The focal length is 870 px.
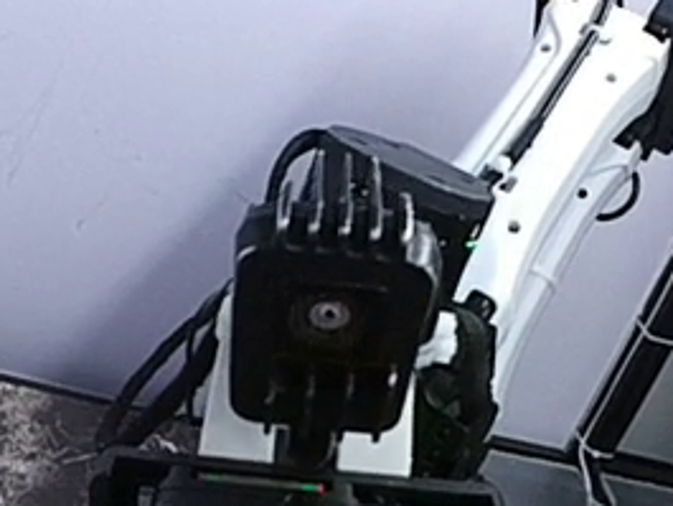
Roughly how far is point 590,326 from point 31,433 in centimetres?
47.3

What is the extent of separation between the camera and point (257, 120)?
2.130 ft

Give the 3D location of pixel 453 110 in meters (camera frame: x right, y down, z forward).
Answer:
(0.087, -0.109, 0.656)

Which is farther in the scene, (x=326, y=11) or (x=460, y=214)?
(x=326, y=11)

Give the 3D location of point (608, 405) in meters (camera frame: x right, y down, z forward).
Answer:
(0.251, 0.138, 0.770)

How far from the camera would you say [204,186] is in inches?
26.25

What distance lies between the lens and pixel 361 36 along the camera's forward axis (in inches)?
24.72

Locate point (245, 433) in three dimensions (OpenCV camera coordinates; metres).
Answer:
(-0.022, 0.043, 0.208)

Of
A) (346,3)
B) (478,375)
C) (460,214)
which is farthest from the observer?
(346,3)

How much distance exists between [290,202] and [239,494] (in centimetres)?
7.5

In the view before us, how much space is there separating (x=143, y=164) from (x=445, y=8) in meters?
0.252

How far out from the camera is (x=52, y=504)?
1.748 feet

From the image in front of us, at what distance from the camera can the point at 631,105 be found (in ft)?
1.312

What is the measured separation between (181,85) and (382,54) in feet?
0.486

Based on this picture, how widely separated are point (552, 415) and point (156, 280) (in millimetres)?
379

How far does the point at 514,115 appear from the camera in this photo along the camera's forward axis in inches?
14.98

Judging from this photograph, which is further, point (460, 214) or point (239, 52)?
point (239, 52)

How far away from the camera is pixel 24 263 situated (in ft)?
2.229

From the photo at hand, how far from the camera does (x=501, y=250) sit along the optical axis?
34.8 cm

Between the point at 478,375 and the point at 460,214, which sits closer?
the point at 460,214

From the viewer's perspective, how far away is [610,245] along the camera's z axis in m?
0.712

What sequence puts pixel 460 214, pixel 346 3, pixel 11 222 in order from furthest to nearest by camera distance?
pixel 11 222 → pixel 346 3 → pixel 460 214
